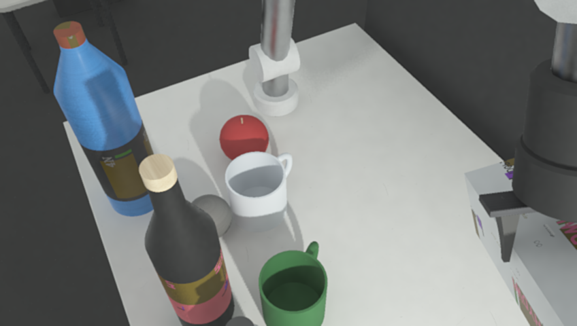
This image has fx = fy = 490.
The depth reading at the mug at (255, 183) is 78.2 cm.
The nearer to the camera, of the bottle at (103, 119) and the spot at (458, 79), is the bottle at (103, 119).
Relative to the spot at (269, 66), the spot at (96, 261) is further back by 91.1 cm.
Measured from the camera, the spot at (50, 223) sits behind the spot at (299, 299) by 116.0 cm.
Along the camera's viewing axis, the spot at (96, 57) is 57.5 cm out.
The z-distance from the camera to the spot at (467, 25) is 82.6 cm.
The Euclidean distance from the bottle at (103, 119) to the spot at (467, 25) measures 59.9 cm.
